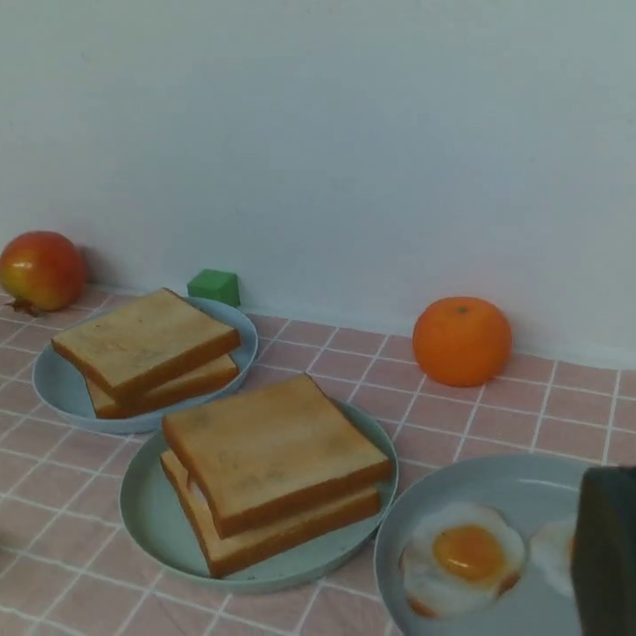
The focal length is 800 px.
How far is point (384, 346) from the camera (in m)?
0.692
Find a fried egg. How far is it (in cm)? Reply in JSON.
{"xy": [465, 550], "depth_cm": 47.8}
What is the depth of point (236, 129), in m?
0.669
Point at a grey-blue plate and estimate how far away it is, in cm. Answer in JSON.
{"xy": [56, 378], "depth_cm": 67.5}
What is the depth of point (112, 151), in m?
0.732
